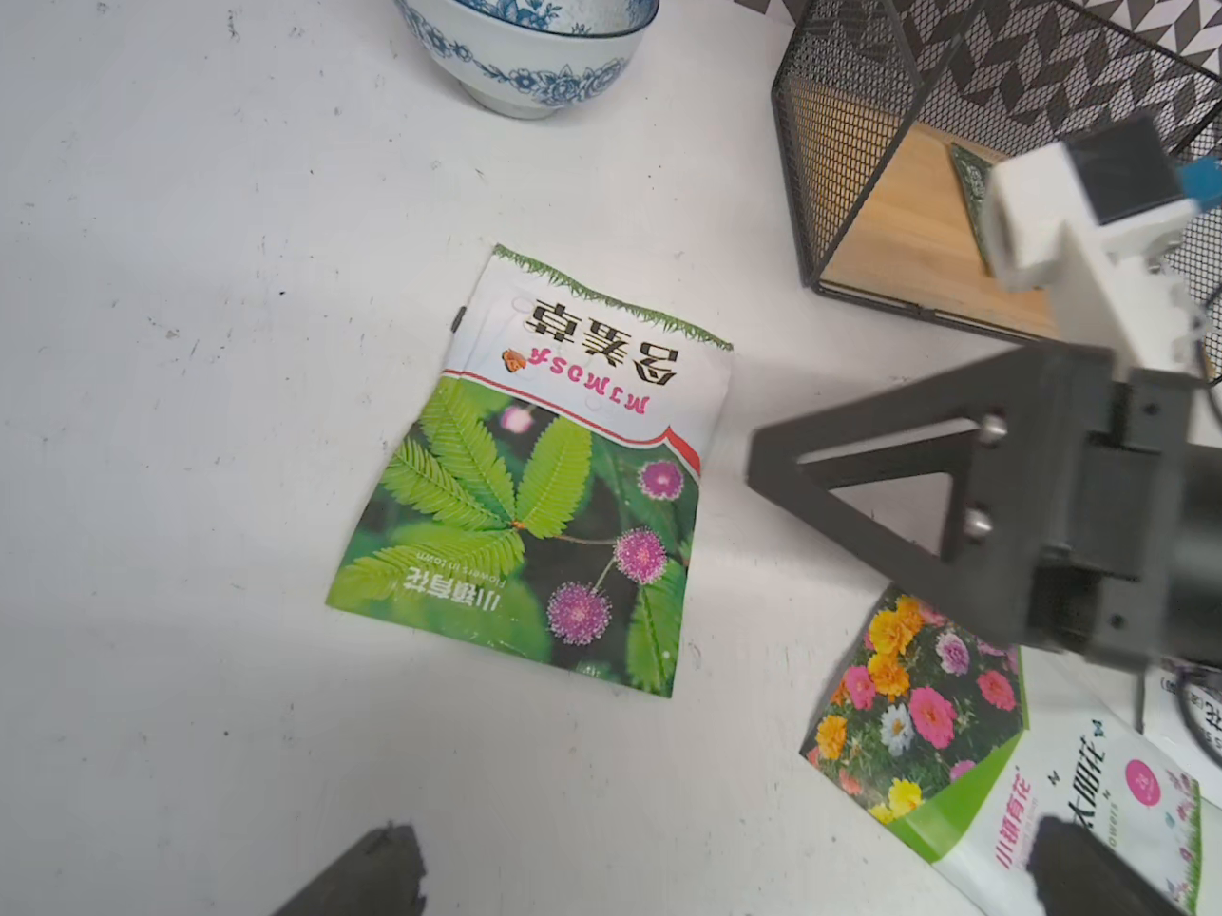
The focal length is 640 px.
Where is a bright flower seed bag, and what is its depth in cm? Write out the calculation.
Pixel: (520, 545)
Opposite edges: (414, 426), (697, 502)
Size in pixels = √((697 - 414)² + (502 - 426)²) = 293 px
Actual size ≈ 10.3 cm
Depth = focal length · actual size / size in pixels = 640 · 10.3 / 293 = 22.5 cm
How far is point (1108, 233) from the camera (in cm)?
18.4
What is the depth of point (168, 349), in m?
0.200
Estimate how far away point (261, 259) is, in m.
0.225
